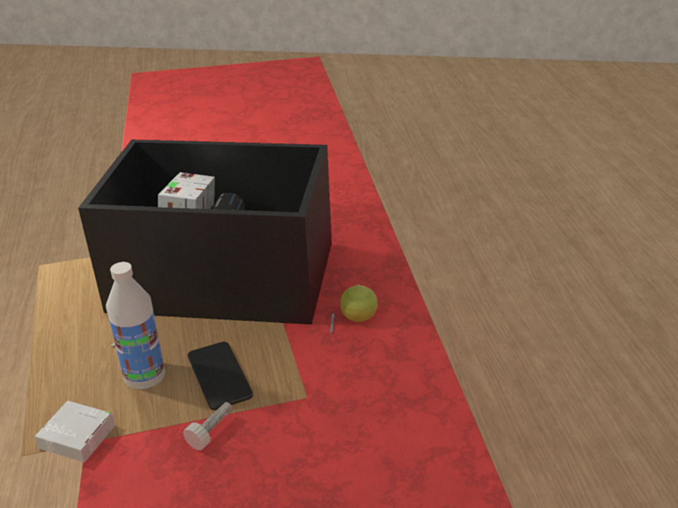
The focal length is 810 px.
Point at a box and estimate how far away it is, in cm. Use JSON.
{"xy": [75, 431], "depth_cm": 117.7}
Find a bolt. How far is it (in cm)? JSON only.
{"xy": [201, 432], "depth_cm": 115.8}
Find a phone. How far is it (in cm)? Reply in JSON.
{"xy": [219, 375], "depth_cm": 129.4}
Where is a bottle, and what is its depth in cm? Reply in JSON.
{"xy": [134, 330], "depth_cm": 122.1}
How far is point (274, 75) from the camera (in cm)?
239.6
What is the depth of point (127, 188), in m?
1.505
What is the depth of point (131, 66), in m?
4.796
